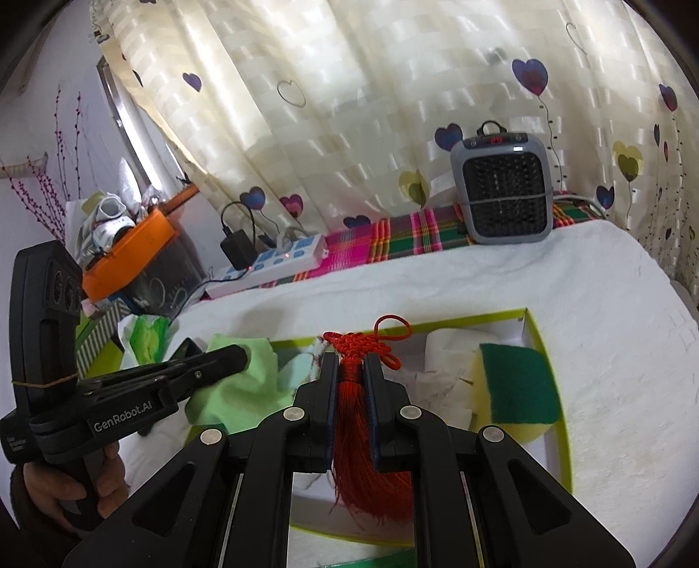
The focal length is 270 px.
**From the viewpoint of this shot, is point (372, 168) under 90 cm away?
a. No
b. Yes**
b

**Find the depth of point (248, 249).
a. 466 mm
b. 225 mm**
a

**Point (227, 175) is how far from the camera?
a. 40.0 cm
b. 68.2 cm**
a

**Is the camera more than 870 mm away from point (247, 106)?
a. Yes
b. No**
b

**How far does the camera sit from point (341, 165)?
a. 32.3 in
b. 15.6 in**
b

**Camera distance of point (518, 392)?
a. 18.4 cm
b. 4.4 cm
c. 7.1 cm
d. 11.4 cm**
d

